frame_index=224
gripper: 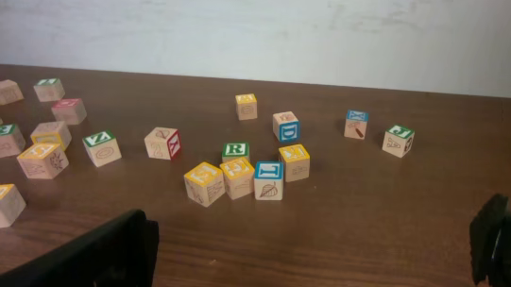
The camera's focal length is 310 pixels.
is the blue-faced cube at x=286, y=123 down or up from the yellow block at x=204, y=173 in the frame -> up
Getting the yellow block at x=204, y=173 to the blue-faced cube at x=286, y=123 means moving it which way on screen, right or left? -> right
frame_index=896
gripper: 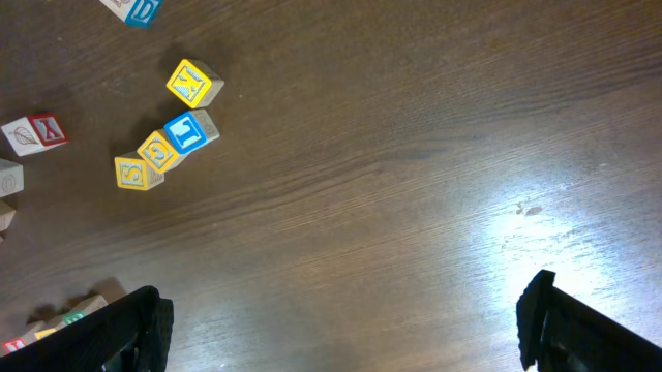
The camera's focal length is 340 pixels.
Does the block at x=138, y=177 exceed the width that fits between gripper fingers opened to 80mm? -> No
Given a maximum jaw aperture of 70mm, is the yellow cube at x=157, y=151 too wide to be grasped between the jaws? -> No
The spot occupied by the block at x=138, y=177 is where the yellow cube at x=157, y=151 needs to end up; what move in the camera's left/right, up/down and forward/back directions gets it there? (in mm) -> left: 23, down: 23, forward: 10
